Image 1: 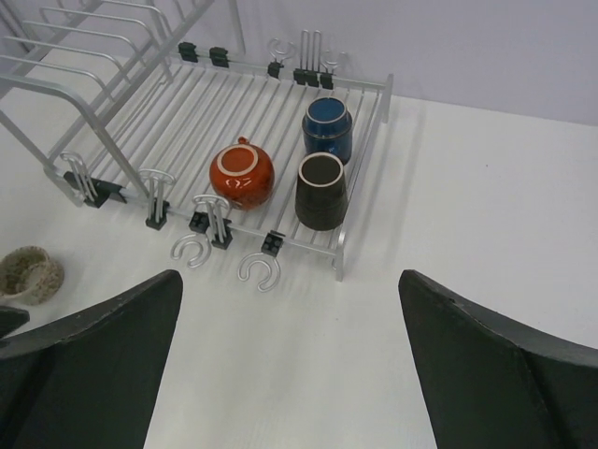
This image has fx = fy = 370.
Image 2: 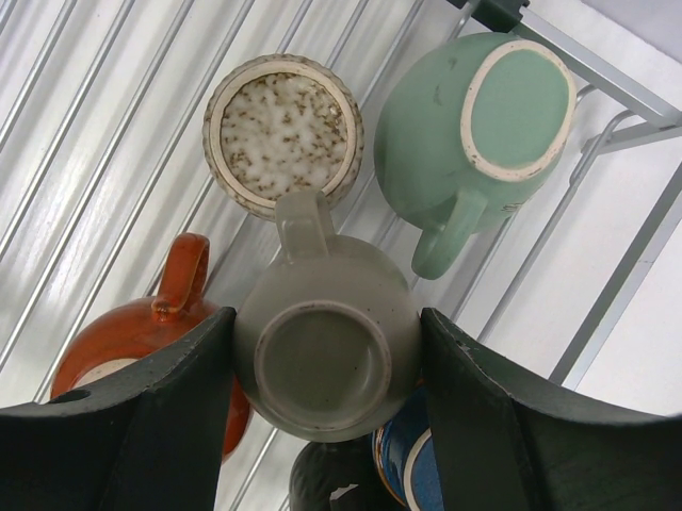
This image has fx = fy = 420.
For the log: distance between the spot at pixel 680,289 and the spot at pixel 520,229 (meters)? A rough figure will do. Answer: Around 0.12m
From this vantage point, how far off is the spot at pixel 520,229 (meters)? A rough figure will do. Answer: Around 0.27m
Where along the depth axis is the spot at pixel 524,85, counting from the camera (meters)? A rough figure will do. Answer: Around 0.15m
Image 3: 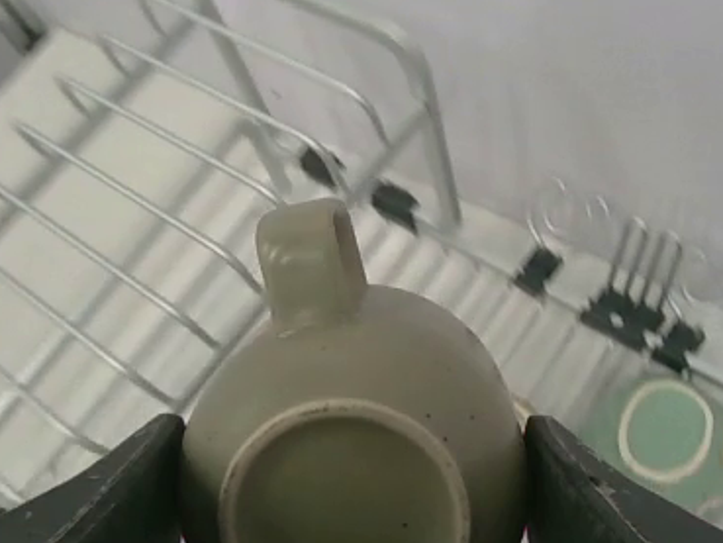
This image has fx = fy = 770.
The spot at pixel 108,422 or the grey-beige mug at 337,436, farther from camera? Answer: The spot at pixel 108,422
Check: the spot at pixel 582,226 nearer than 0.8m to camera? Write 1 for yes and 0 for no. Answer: 1
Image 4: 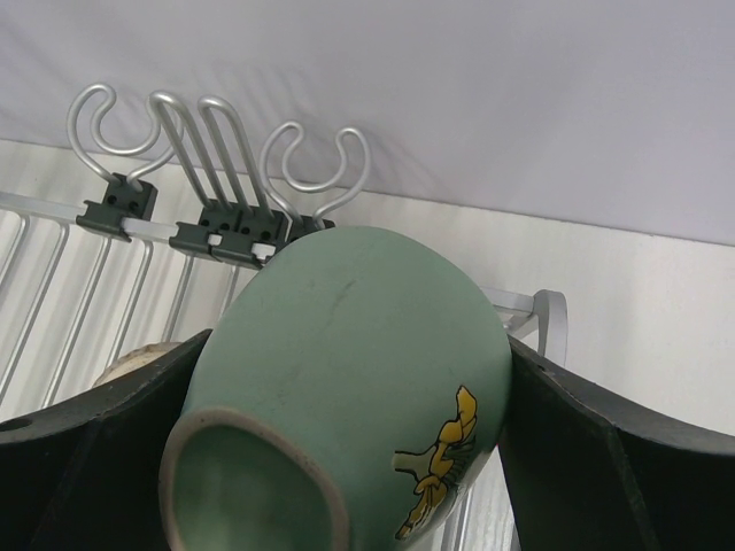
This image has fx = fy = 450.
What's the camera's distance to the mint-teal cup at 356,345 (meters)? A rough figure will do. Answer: Around 0.09m
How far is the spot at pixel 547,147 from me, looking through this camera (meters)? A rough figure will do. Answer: Around 0.19m
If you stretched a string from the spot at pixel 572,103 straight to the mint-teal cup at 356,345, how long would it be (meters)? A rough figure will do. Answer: Around 0.13m
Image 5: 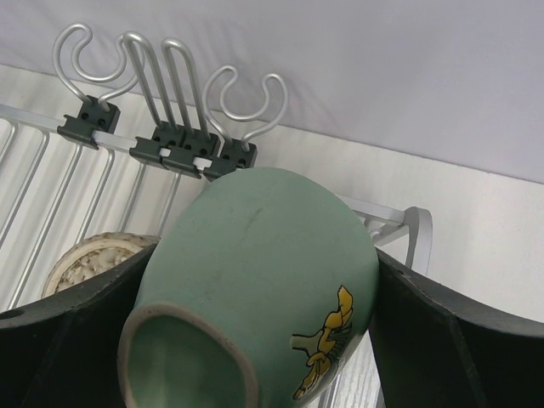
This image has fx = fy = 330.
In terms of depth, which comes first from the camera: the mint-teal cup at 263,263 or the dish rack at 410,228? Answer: The mint-teal cup
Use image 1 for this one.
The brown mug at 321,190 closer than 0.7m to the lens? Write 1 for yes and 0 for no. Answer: 1
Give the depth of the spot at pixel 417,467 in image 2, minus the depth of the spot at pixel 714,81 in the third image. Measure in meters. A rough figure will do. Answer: -0.19m
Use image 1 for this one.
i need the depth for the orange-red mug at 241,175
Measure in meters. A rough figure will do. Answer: Around 0.44m
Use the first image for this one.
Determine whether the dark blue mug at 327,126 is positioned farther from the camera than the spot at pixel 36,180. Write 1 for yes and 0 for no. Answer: 0
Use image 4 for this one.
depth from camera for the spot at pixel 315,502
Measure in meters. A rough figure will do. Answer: Around 0.08m
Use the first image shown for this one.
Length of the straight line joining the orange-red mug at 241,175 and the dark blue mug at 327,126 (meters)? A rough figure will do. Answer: Around 0.12m
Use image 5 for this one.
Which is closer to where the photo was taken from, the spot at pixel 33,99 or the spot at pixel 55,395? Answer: The spot at pixel 55,395
